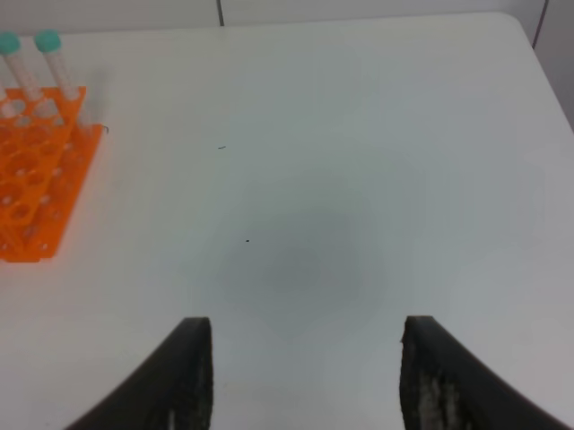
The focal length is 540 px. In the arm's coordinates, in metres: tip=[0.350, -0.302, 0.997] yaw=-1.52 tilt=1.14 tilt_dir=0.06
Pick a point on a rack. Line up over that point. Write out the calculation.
Rack: at (32, 178)
Going straight down, the gripper lands: below the picture
Gap right in the picture ≈ -0.208 m
Gap up in the picture ≈ 0.276 m
Picture right, in the arm's axes = (cos(yaw), sin(yaw)) = (cos(-1.52), sin(-1.52)) = (0.051, -0.999)
Picture up, in the arm's axes = (-sin(yaw), cos(yaw)) = (0.999, 0.051)
Move = gap right * picture right + gap up * picture up = -0.208 * (0.051, -0.999) + 0.276 * (0.999, 0.051) = (0.265, 0.222) m
New position = tip + move = (0.350, -0.302) + (0.265, 0.222) = (0.615, -0.080) m
Distance to move = sqrt(0.265^2 + 0.222^2) = 0.346 m
Lined up before moving (within 0.02 m)? 0.346 >= 0.02, so no
